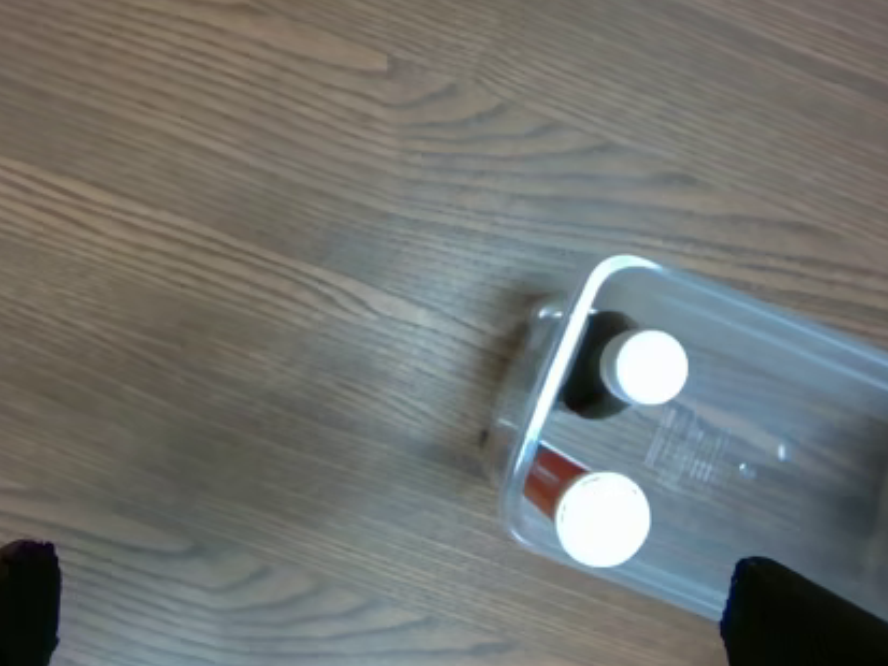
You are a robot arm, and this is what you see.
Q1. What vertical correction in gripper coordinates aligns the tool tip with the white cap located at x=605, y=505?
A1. You'd move 9.1 cm down.

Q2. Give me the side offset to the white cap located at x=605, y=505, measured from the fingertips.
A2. Maybe 7.7 cm right.

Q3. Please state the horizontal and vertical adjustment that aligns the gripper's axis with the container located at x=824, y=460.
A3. Move the gripper 25.3 cm right and 17.1 cm down.

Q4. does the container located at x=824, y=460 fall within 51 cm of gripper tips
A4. yes

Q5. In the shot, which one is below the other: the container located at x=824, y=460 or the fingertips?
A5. In the shot, the fingertips are below the container located at x=824, y=460.

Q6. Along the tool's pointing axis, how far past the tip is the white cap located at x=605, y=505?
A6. Estimated 12.4 cm.

